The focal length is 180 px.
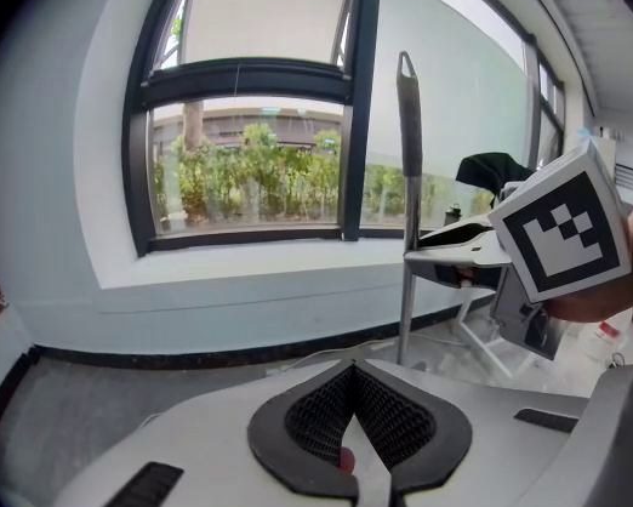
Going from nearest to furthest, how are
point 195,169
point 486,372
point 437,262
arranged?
point 437,262
point 486,372
point 195,169

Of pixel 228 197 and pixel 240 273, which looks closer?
pixel 240 273

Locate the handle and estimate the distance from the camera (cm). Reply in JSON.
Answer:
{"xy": [408, 192], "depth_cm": 16.3}

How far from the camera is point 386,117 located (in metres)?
0.72

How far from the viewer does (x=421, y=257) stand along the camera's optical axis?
16.2 centimetres

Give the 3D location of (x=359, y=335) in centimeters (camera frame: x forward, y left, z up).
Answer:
(67.6, -16.6, -32.9)

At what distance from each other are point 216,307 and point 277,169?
0.59 meters

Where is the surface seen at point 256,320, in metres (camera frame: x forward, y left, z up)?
(0.566, 0.197, -0.212)

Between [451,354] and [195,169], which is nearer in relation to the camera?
[451,354]

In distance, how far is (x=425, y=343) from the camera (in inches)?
26.10

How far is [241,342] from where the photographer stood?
0.58 metres

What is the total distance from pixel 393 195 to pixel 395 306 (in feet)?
1.85

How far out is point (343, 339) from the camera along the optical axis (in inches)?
26.15

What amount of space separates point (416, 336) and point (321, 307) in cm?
49.5

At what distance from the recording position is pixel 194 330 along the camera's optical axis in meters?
0.54

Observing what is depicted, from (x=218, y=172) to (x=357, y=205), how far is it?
0.61 m

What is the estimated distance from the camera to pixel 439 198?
92.6cm

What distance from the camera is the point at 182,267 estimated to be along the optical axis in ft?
1.84
